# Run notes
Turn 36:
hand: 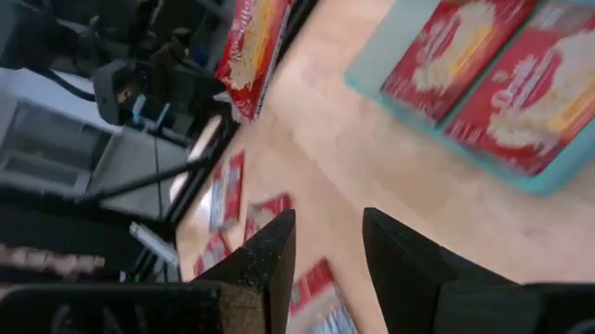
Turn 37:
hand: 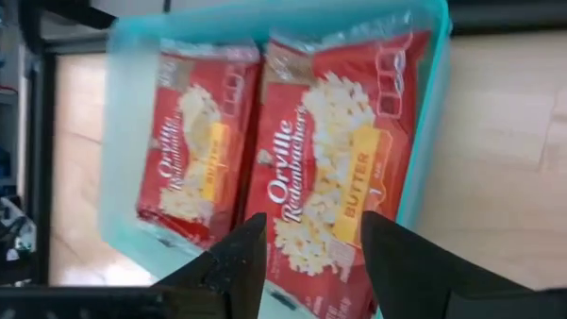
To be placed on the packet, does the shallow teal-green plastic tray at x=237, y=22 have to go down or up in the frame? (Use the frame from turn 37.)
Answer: Down
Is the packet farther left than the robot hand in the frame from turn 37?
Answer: Yes
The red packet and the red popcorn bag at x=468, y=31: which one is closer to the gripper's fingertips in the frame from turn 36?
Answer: The red popcorn bag
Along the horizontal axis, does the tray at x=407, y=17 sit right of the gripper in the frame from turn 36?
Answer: Yes
